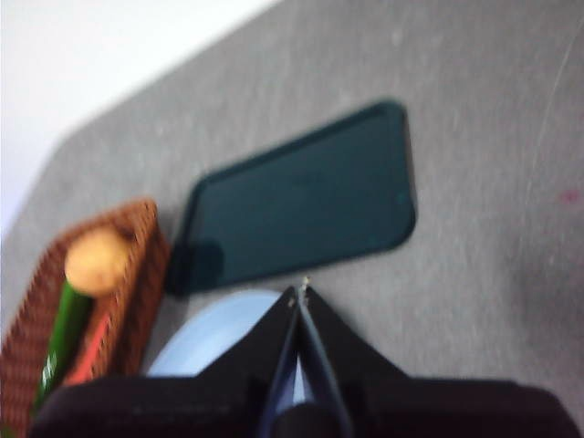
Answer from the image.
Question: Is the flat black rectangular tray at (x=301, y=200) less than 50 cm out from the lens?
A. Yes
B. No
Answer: A

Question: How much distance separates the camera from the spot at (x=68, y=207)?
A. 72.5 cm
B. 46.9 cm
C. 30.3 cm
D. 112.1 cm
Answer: A

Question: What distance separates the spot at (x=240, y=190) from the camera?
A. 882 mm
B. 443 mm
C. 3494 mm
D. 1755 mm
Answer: B

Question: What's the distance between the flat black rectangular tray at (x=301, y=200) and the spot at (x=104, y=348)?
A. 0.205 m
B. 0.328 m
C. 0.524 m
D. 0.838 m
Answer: A

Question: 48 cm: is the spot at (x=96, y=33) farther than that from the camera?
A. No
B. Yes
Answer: B

